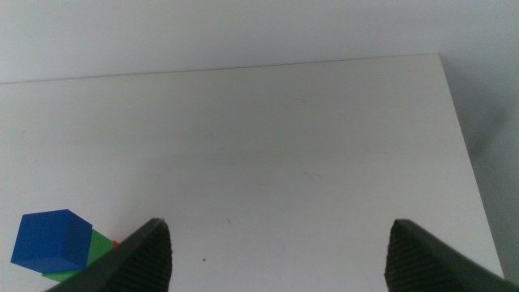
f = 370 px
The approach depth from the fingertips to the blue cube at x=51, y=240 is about 20.9 centimeters.
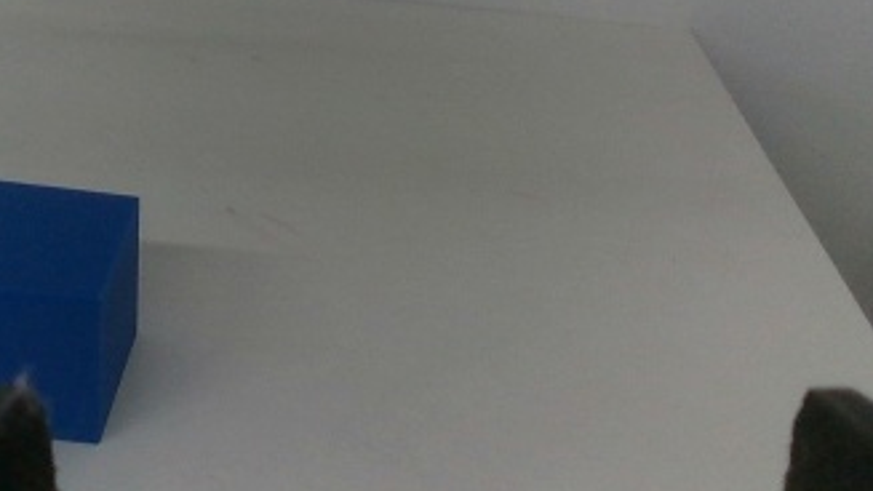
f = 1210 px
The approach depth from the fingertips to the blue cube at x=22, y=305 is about 17.9 centimeters.
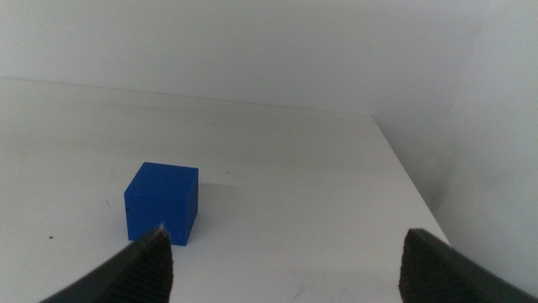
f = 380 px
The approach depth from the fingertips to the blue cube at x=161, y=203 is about 18.1 centimeters.
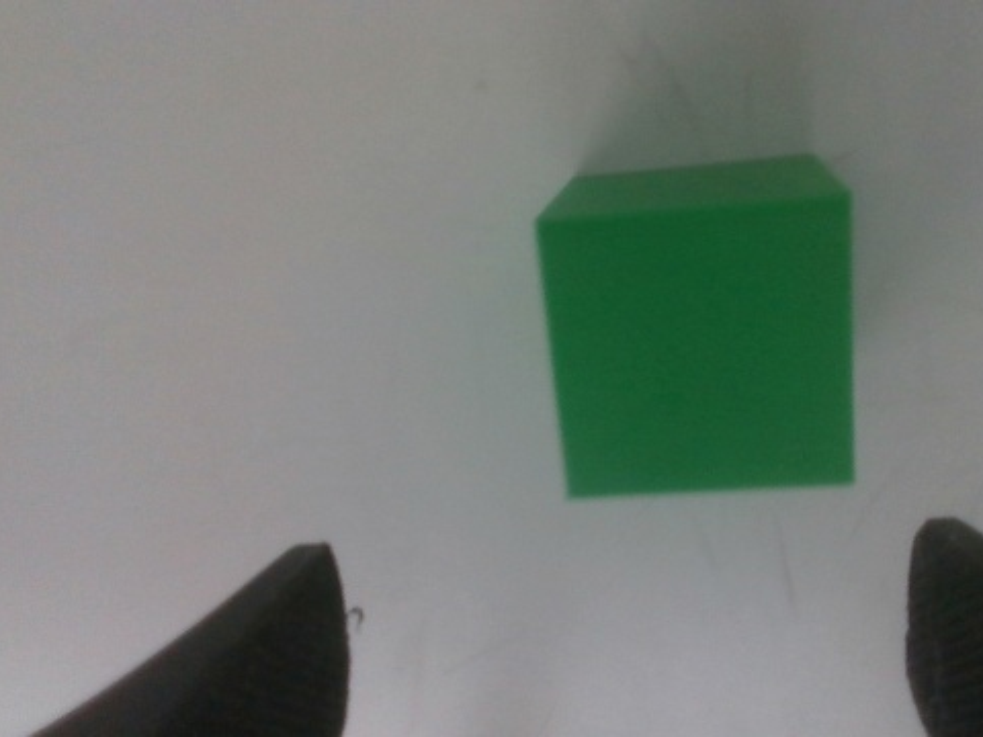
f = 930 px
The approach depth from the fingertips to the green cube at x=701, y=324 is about 3.6 centimeters.
